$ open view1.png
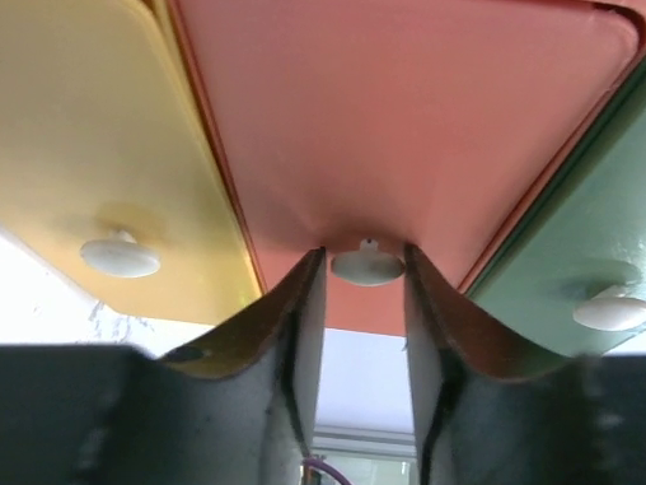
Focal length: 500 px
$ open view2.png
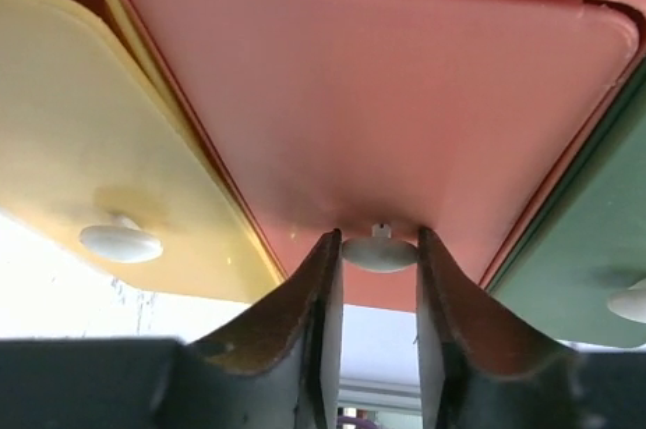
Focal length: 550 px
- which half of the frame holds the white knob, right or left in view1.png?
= left
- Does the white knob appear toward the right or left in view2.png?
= left
